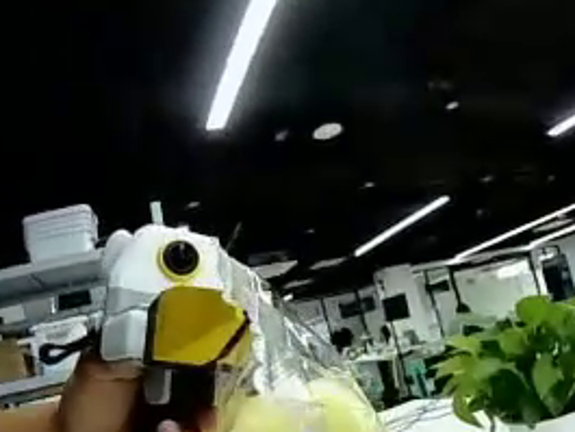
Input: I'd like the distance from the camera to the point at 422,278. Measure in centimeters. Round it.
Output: approximately 587 centimeters
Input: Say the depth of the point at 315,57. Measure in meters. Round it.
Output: approximately 2.81 meters
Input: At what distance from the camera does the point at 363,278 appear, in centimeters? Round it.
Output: approximately 610 centimeters
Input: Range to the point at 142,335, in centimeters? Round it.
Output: approximately 18 centimeters
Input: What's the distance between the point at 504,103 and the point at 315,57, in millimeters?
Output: approximately 1887 millimeters
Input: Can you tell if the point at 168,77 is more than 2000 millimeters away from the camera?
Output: yes
